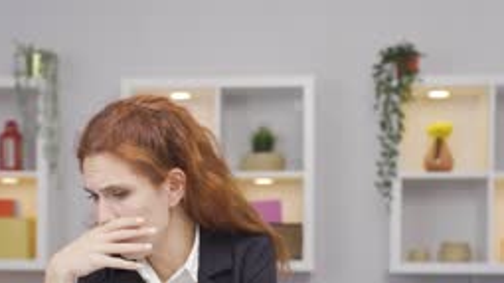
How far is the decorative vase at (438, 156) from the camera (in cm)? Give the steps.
Edges: (438, 137), (438, 172)
Actual span ≈ 15.1 cm
Span in the image = 172 − 137 = 35 px
Focal length ≈ 1070 px
Depth = focal length × actual span ÷ span in the image = 1070 × 15.1 ÷ 35 = 461.6 cm
